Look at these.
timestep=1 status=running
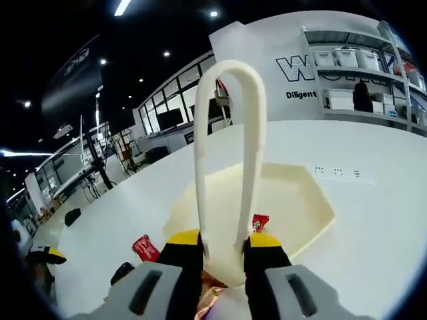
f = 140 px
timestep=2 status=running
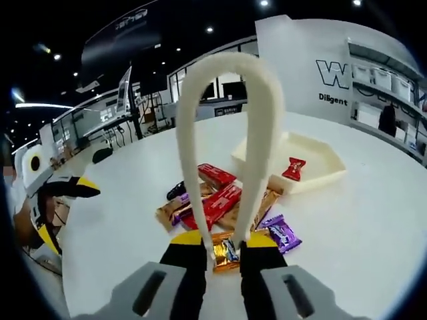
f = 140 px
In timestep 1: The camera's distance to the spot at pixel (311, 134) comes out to 43.1 cm.
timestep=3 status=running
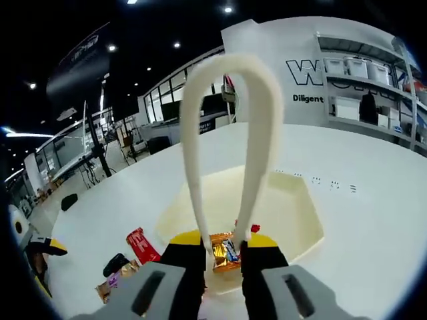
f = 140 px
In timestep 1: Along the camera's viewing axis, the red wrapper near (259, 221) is 14.4 cm out.
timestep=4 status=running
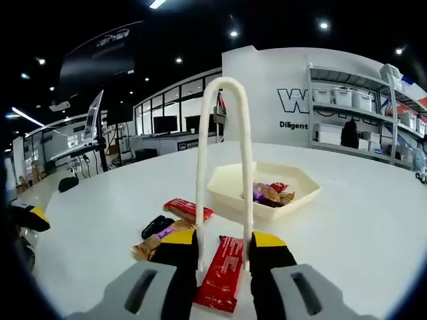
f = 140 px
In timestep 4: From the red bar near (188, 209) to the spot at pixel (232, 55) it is 307.8 cm.
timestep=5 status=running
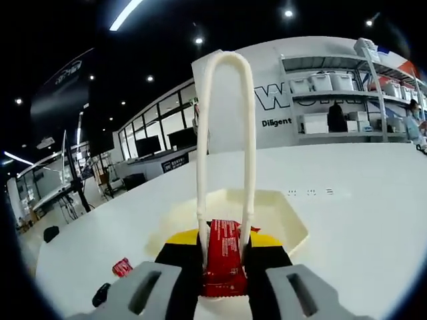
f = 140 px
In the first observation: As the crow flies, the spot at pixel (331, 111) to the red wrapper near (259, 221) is 185.7 cm.
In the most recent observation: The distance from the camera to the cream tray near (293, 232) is 14.1 cm.
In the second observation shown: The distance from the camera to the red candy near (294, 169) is 20.1 cm.
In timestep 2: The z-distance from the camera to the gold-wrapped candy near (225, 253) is 10.1 cm.
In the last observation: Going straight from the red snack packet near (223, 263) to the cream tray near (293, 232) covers 11.0 cm.
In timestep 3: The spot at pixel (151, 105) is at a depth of 461.4 cm.
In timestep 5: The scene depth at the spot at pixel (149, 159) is 205.9 cm.
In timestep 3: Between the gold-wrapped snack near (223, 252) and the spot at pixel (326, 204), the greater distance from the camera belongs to the spot at pixel (326, 204).
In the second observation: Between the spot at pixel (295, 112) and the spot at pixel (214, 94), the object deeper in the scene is the spot at pixel (214, 94).
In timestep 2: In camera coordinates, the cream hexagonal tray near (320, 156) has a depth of 24.6 cm.
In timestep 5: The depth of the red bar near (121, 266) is 11.7 cm.
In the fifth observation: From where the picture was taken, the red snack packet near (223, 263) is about 7.5 cm away.
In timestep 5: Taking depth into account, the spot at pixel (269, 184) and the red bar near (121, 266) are 35.2 cm apart.
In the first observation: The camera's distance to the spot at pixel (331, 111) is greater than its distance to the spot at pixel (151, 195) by 91.3 cm.
